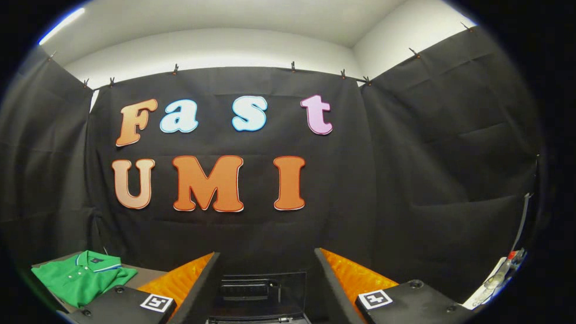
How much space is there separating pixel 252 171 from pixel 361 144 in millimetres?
686

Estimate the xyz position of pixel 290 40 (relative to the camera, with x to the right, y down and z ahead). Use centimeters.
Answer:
(7.1, -153.3, 170.8)

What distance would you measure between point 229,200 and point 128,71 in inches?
65.19

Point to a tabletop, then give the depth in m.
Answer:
[143, 273], 0.347 m

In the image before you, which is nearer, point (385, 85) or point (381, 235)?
point (381, 235)

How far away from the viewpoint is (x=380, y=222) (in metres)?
1.01

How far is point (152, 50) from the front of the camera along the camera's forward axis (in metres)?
1.23

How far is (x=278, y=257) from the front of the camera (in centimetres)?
89.2

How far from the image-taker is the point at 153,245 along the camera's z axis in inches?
31.20

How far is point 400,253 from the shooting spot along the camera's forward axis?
85.3 cm

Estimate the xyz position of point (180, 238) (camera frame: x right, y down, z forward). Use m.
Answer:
(-0.563, 0.458, 0.827)

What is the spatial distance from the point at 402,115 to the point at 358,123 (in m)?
0.30

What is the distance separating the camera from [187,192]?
87.9cm

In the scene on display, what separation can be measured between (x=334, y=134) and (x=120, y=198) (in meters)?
1.36

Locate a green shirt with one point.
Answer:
(84, 279)

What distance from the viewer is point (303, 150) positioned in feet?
3.44

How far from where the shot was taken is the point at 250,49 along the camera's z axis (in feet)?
5.00

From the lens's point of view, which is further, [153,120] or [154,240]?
[153,120]
